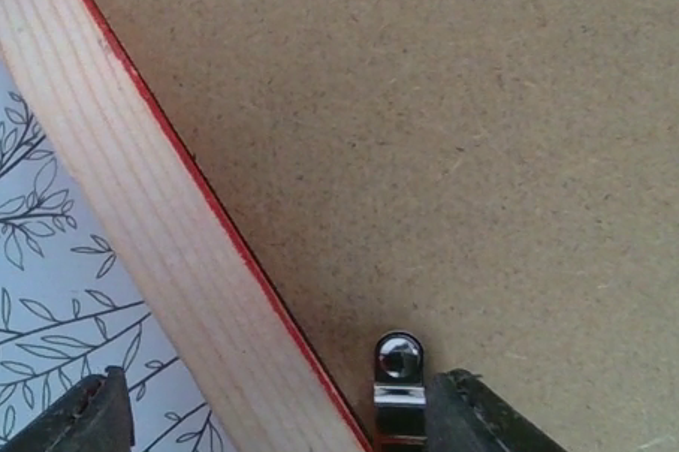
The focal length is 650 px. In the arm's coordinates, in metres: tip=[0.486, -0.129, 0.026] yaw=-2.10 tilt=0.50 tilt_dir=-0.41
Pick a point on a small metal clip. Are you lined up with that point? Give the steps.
Small metal clip: at (398, 350)
Where the gripper would land: (275, 407)
Error right in the picture ≈ 0.018 m
Error up in the picture ≈ 0.007 m
Picture right, in the arm's axes = (cos(yaw), sin(yaw)) = (cos(-2.10), sin(-2.10)) = (-0.505, -0.863)
Picture up, in the arm's axes = (-sin(yaw), cos(yaw)) = (0.863, -0.505)
Move = error right * picture right + error up * picture up = 0.018 * (-0.505, -0.863) + 0.007 * (0.863, -0.505) = (-0.003, -0.019) m
Target = tip + move = (0.486, -0.129) + (-0.003, -0.019) = (0.483, -0.148) m
Distance to move = sqrt((-0.003)^2 + (-0.019)^2) = 0.019 m
Lined up (within 0.02 m)? 0.019 < 0.02, so yes
